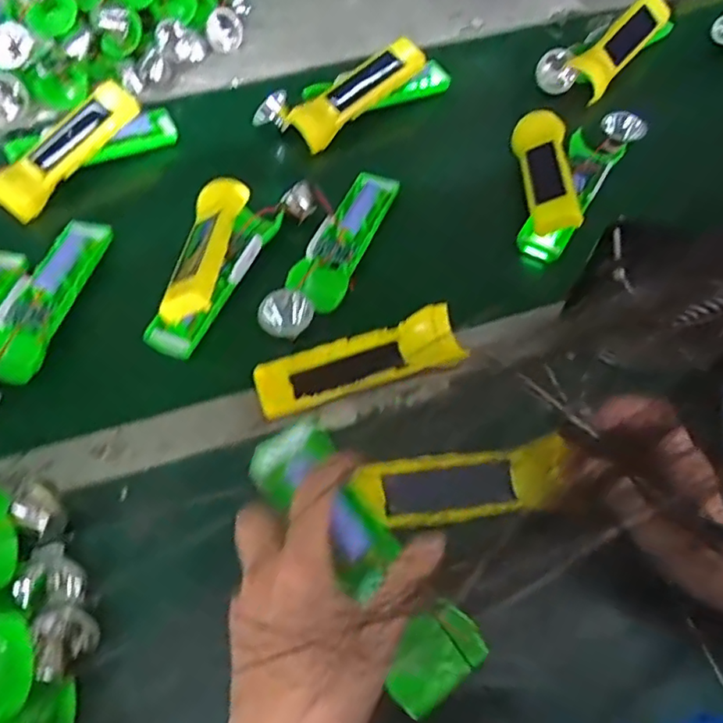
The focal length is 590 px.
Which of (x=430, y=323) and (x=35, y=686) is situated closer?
(x=35, y=686)

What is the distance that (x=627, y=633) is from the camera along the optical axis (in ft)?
1.404

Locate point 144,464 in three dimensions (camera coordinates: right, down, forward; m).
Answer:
(-0.160, 0.076, 0.437)

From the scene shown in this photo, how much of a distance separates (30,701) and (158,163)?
511 mm

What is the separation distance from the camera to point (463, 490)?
56.8 cm

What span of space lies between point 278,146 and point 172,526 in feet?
1.336

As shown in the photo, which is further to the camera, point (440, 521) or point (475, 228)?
point (475, 228)

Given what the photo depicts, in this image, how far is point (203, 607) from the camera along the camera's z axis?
425 millimetres

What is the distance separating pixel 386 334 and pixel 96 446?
23.6 cm

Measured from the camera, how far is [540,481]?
40.7 cm

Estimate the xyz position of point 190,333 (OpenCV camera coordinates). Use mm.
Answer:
(-140, -23, 482)

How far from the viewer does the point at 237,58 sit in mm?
713

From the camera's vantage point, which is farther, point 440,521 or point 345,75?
point 345,75

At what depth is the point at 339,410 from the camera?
1.484 ft

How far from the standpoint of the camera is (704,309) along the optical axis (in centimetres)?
39.5

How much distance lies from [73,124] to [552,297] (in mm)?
501

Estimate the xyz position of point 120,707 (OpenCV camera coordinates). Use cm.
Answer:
(-15.3, 22.1, 37.6)

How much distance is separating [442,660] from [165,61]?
670mm

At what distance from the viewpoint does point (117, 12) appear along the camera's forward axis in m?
0.630

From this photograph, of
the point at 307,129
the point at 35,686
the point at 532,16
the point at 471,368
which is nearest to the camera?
the point at 35,686

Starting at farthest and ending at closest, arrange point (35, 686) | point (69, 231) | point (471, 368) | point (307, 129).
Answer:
point (307, 129), point (69, 231), point (471, 368), point (35, 686)

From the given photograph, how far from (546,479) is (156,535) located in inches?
11.04

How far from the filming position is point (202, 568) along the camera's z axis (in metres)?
0.433
